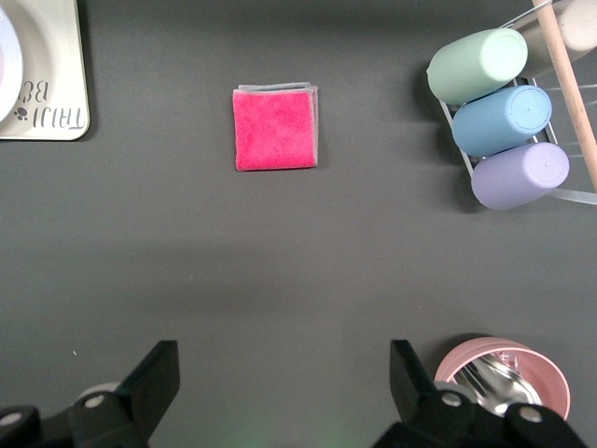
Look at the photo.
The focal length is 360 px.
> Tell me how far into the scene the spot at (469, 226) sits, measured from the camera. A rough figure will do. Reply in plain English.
The spot at (469, 226) sits about 0.57 m away.
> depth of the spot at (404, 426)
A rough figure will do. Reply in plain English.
Roughly 0.09 m from the viewpoint.
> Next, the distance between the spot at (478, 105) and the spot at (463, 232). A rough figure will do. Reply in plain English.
Around 0.21 m, point to point.
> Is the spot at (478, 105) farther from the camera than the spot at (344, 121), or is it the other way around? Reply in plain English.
The spot at (344, 121) is more distant.
